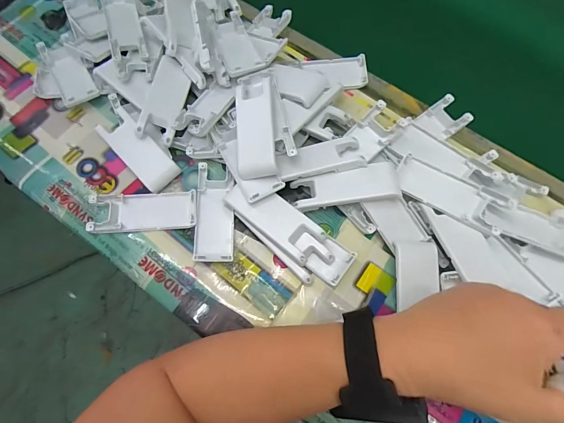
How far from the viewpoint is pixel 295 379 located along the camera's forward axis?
0.241 metres

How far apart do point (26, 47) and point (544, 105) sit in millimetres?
759

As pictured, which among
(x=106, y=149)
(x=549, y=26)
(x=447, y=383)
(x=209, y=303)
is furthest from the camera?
(x=549, y=26)

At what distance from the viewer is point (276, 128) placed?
34.1 centimetres

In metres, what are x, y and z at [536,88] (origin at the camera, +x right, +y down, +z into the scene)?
(0.403, -0.195, 0.574)

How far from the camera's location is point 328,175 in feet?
1.131

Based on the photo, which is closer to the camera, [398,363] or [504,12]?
[398,363]

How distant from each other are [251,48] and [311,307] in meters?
0.288

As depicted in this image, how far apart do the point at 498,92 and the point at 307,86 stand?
1.300 ft

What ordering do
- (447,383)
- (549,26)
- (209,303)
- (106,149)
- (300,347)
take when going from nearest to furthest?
(447,383), (300,347), (209,303), (106,149), (549,26)

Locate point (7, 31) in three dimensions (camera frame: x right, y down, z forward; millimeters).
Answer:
(-349, -229, 413)

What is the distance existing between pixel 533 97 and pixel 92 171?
26.06 inches

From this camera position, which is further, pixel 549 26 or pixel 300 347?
pixel 549 26

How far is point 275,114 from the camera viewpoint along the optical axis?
345mm

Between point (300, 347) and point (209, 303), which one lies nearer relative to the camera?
point (300, 347)

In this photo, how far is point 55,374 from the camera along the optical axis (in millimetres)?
1002

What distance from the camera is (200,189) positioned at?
0.354 meters

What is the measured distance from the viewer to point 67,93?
0.371m

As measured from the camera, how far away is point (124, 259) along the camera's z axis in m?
0.329

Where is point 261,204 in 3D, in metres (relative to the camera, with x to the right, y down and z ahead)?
(-0.021, -0.007, 0.333)

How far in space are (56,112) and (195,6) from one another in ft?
0.656

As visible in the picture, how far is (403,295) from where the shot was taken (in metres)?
0.325

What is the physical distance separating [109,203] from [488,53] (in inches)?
23.53
